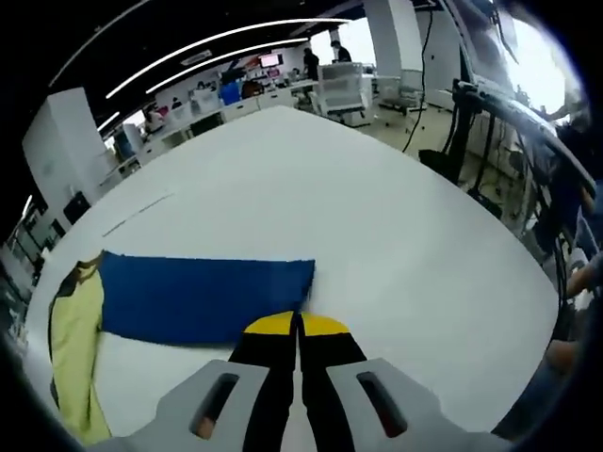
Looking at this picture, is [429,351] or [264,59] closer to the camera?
[429,351]

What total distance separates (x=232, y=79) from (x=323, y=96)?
16.199 ft

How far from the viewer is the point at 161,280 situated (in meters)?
0.204

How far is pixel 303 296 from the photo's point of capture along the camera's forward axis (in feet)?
0.518

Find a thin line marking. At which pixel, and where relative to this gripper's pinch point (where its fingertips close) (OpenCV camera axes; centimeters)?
(137, 213), offset (-41.4, -8.8, 25.4)

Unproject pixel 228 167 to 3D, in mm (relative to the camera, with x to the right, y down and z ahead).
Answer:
(-149, -129, 402)

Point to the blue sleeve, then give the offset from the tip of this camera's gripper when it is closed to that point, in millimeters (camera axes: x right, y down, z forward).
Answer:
(198, 299), offset (-111, 19, 46)

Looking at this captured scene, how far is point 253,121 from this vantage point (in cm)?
68.3

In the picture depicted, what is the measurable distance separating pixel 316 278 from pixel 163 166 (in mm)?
743

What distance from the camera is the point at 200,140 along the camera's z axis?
711 mm

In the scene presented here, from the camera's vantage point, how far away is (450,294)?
0.401ft

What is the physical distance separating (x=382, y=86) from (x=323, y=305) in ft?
11.036

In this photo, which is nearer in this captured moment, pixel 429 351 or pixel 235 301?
pixel 429 351

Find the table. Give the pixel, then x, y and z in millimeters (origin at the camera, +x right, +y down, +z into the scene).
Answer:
(377, 217), at (87, -10, 204)

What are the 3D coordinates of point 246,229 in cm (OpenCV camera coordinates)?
(-6.2, 0.3, 23.9)

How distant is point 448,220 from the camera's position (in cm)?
17.3

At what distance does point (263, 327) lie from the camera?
0.303ft

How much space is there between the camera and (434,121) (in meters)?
2.341

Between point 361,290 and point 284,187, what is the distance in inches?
7.40

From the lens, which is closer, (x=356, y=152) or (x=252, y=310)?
(x=252, y=310)
